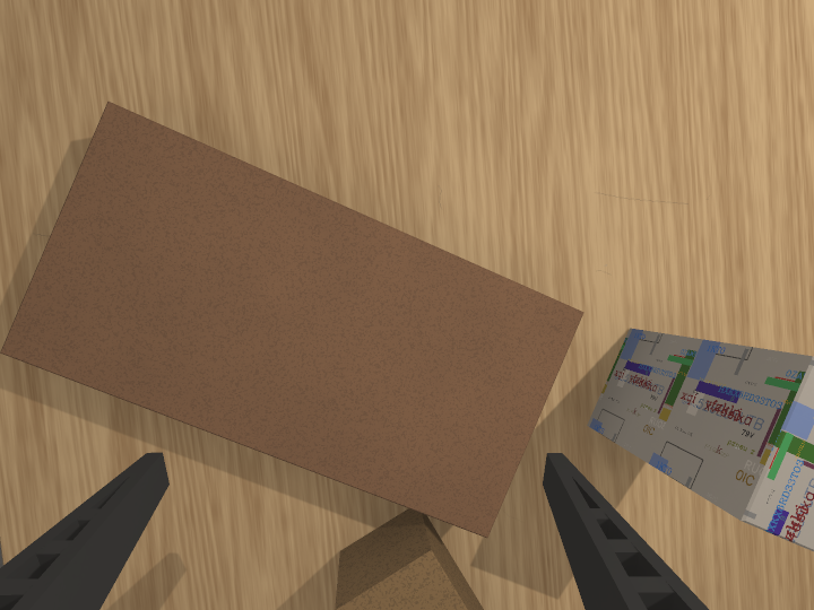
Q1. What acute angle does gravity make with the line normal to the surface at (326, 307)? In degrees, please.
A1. 0

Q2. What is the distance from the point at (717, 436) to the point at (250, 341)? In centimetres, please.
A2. 21

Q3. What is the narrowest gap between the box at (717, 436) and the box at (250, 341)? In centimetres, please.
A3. 5

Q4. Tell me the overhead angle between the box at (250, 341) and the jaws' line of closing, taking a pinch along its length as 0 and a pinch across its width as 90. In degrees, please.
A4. 23

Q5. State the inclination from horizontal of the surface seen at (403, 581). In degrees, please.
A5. 0

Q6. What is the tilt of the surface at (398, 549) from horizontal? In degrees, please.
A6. 90

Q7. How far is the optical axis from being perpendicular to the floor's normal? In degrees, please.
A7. 84

